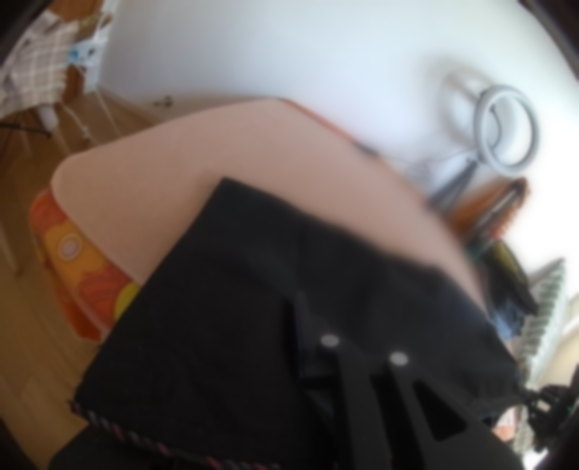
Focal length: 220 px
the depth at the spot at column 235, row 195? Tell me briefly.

Roughly 191 millimeters from the viewpoint.

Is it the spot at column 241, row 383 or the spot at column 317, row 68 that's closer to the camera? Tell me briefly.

Looks like the spot at column 241, row 383.

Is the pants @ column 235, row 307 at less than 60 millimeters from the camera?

No

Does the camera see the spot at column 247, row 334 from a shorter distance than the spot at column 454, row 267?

Yes

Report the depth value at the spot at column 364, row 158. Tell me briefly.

I'd estimate 472 millimeters.

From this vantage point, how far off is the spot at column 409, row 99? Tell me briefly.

463 millimeters or so.

